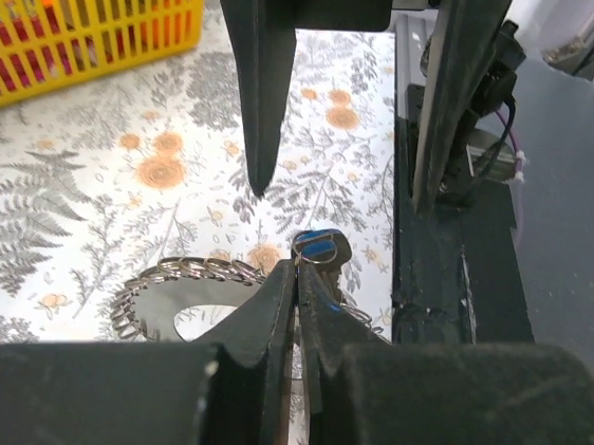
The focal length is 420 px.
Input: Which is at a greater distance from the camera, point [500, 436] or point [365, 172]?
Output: Point [365, 172] sits farther back.
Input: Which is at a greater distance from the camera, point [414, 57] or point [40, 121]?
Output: Point [414, 57] sits farther back.
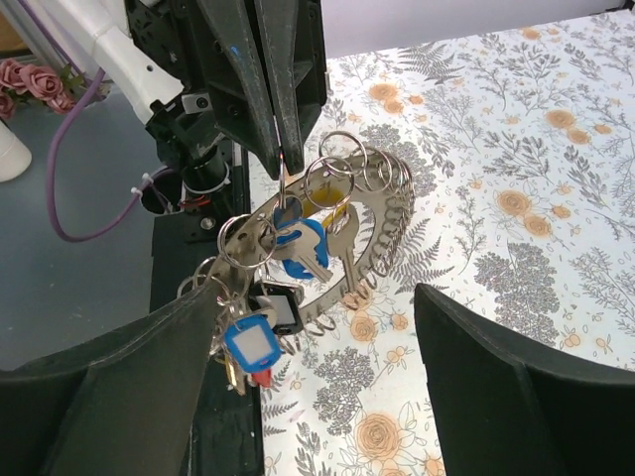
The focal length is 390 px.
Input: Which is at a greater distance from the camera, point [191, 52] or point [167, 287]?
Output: Point [167, 287] sits farther back.
